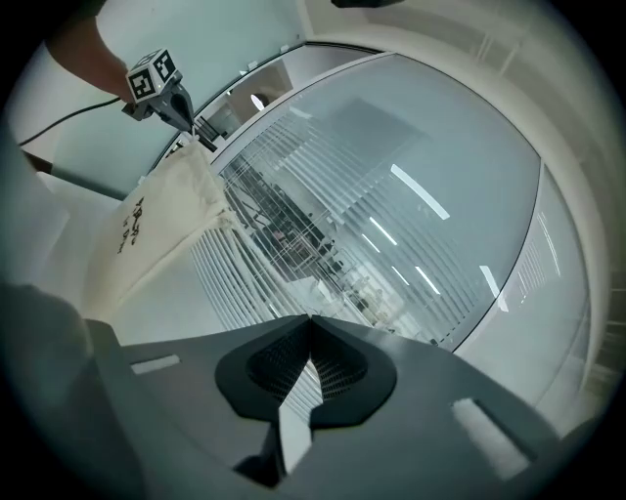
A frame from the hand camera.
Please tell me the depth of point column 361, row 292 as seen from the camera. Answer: 0.357 meters
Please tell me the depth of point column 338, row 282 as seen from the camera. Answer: 0.375 meters
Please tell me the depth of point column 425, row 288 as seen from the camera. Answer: 0.315 meters
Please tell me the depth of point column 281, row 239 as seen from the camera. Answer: 0.431 meters
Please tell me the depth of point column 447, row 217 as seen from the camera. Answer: 0.321 meters
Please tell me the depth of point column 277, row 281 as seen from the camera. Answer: 0.413 meters
